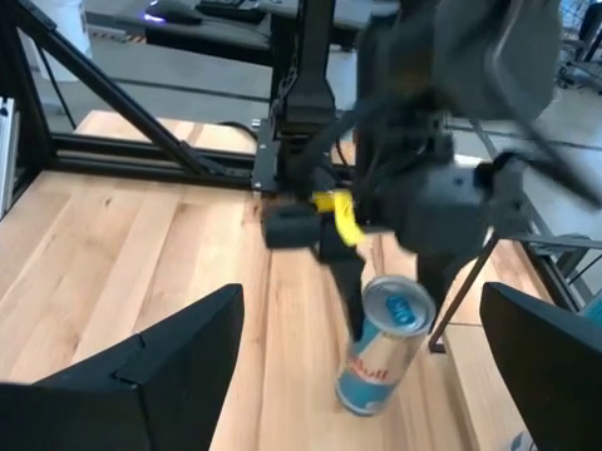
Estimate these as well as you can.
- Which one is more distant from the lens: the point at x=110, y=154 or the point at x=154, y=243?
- the point at x=110, y=154
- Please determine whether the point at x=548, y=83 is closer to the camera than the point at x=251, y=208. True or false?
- true
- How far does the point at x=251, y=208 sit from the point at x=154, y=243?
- 14.2 centimetres
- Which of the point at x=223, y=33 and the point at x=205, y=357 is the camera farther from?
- the point at x=223, y=33
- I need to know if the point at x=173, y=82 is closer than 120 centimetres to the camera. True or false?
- false
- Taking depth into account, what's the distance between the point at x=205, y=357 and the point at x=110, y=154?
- 62.4 centimetres
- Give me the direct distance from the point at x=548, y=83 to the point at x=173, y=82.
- 274.4 centimetres
